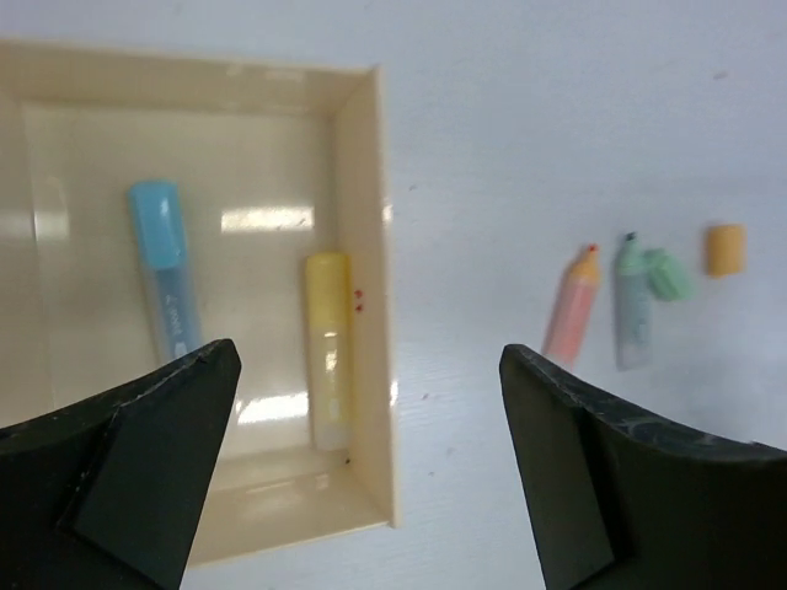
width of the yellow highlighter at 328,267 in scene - 24 mm
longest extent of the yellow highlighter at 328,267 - 122 mm
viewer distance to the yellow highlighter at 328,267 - 277 mm
